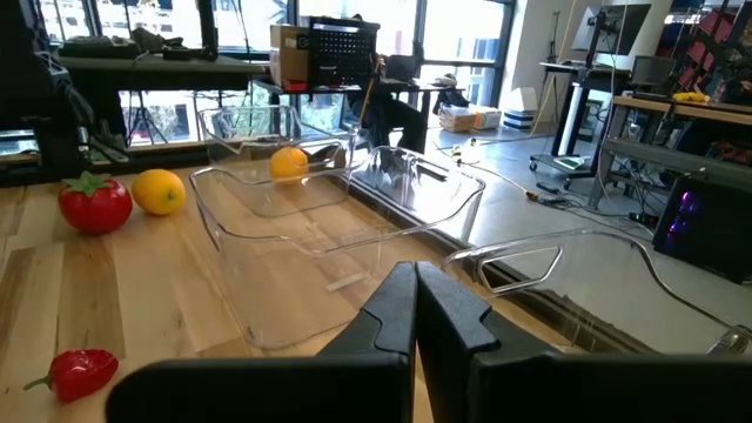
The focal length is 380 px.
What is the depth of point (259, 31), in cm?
328.6
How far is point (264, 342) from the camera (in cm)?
30.9
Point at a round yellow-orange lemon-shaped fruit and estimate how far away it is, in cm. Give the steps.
Location: (158, 189)
Edges: (158, 169), (158, 214)
Span in pixels = 214 - 169 = 45 px
Real span ~ 5.8 cm
Depth = focal length * real span / span in pixels = 380 * 5.8 / 45 = 49.0 cm
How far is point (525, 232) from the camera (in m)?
2.644
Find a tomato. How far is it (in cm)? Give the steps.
Location: (95, 203)
Edges: (85, 231), (103, 177)
Span in pixels = sqrt((103 - 85)**2 + (231 - 177)**2) = 57 px
Real span ~ 6.5 cm
Depth = focal length * real span / span in pixels = 380 * 6.5 / 57 = 43.3 cm
